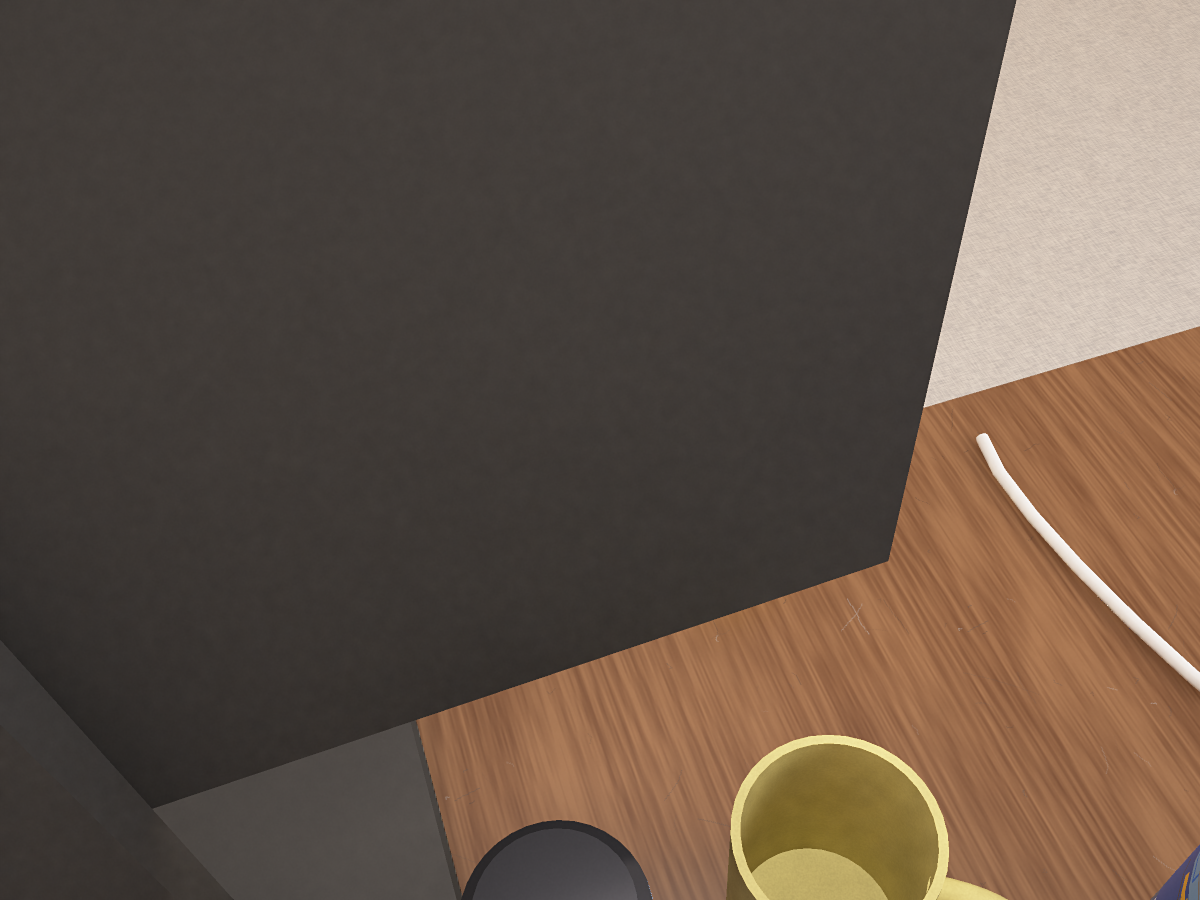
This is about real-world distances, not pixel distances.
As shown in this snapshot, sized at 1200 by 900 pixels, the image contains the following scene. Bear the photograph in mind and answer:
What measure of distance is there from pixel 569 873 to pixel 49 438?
0.174m

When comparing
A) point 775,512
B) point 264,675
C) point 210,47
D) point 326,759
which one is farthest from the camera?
point 326,759

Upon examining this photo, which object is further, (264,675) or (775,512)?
(775,512)

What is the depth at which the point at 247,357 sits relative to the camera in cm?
25.4

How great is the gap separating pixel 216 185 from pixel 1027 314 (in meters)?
1.862

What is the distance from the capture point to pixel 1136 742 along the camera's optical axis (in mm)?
468

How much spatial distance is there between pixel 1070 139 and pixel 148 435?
2.254 m

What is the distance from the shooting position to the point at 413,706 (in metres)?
0.384

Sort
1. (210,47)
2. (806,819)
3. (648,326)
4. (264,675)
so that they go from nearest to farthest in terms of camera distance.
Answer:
(210,47)
(648,326)
(264,675)
(806,819)

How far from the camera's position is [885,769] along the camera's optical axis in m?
0.374

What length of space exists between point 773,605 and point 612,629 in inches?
5.87

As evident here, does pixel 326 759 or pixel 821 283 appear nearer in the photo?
pixel 821 283

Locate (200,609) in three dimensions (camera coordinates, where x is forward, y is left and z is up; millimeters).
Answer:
(311, 108, -43)

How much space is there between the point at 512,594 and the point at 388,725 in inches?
2.86

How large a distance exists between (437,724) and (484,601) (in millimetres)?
160

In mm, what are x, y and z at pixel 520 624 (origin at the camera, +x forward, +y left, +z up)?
(369, 25, -56)

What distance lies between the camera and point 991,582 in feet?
1.706

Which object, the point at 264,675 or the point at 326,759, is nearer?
the point at 264,675

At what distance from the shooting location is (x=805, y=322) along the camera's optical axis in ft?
1.010

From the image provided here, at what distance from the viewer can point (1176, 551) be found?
1.720 ft

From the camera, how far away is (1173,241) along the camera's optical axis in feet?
6.543

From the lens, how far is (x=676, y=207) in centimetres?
26.4

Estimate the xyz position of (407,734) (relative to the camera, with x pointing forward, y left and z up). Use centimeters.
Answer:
(47.9, 8.0, -11.8)
